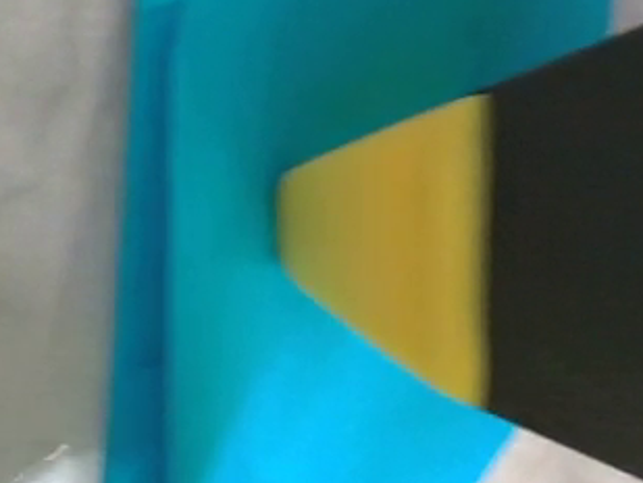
The z-distance from the camera to the paper plane at (352,51) is 12.2 cm.
The estimated depth of pixel (600,265) from the camera is 7.8 cm.
Between pixel (508,340) and pixel (215,280), the one closer to the camera is pixel (508,340).
The direct distance between the paper plane at (352,51) and pixel (508,340) works out to 5.7 cm.
The distance between the camera and pixel (142,86) comes out to 10.4 cm.
Relative to the camera, pixel (575,344) sits at a depth of 7.9 cm.
Pixel (215,280) and pixel (564,454) sit about 10.3 cm from each other.
Along the camera's viewing axis, pixel (564,454) is 17.7 cm out.
